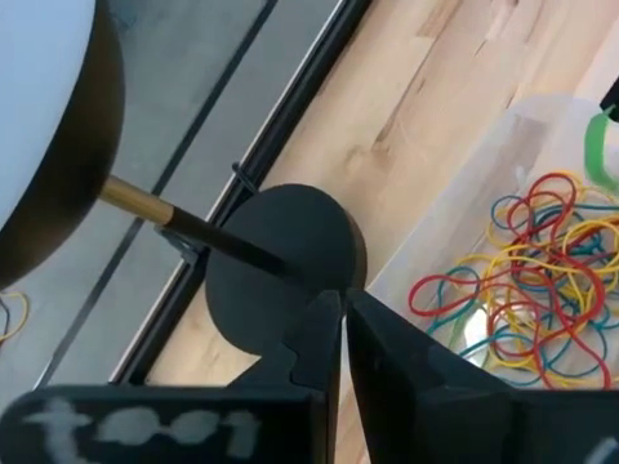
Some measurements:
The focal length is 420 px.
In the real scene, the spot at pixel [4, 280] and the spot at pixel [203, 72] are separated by 2.11 meters, point to point.
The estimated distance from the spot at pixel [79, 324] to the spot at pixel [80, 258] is 0.33 meters.
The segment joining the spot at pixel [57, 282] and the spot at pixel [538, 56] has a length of 2.26 meters.
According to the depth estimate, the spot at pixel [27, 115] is 0.13 meters from the camera.
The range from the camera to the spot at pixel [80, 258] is 2.02 meters.
